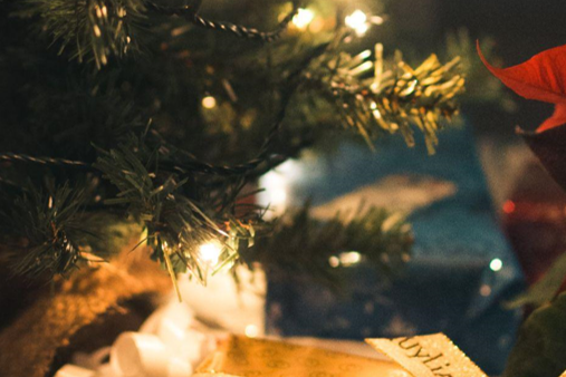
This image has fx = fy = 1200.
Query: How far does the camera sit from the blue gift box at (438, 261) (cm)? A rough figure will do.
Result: 68 centimetres
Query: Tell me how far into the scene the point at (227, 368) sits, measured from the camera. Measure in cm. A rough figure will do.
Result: 48 centimetres
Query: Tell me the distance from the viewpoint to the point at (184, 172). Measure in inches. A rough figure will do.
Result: 19 inches
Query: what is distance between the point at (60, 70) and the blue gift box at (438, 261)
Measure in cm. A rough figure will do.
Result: 25 centimetres
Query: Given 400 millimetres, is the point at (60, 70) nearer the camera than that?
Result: No
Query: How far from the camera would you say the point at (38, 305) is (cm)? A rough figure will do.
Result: 54 centimetres
